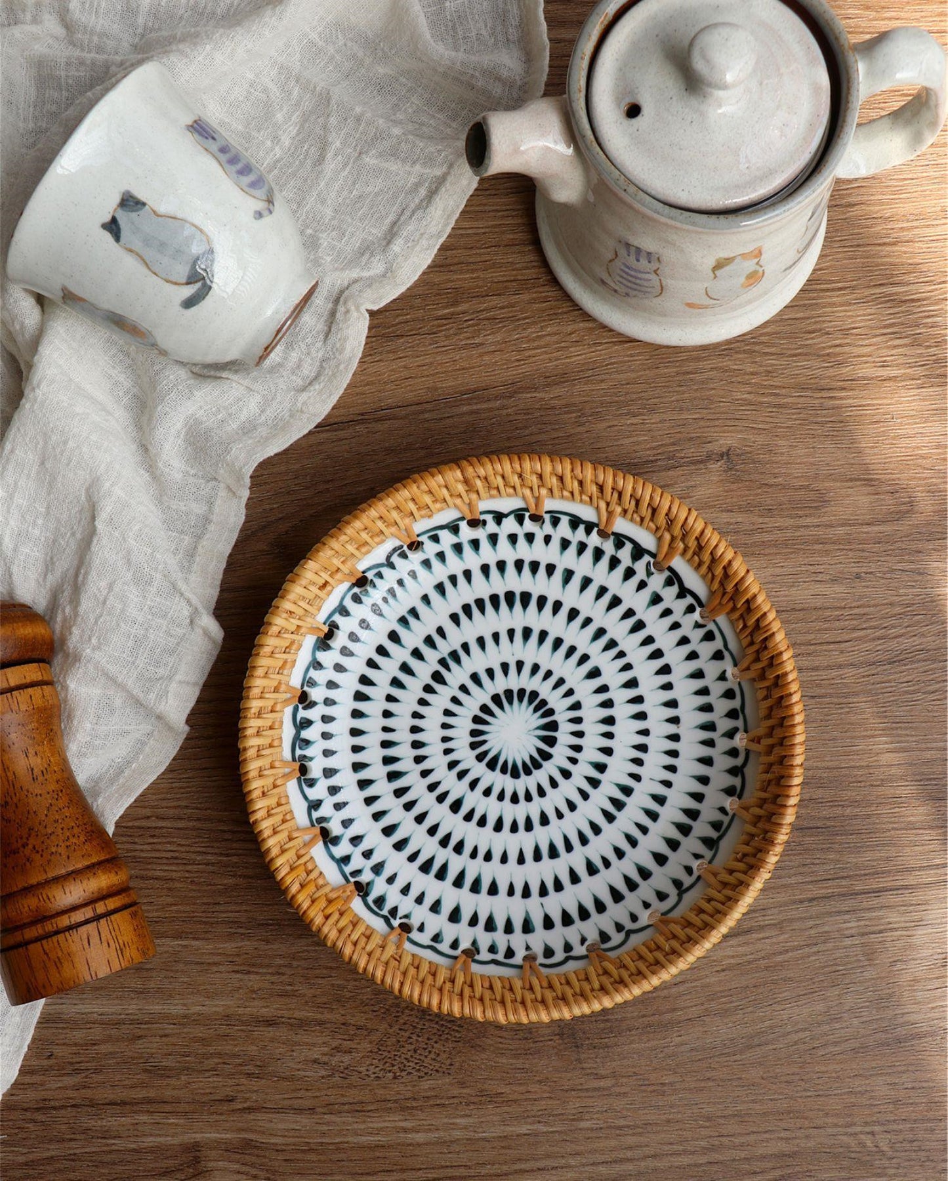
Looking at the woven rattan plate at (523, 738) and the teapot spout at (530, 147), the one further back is the woven rattan plate.
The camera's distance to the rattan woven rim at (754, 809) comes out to 21 inches.
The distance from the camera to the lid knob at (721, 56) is 18 inches.
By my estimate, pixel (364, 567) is 22 inches from the camera.
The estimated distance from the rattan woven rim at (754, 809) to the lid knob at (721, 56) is 10 inches.
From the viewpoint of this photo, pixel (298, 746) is 22 inches away.
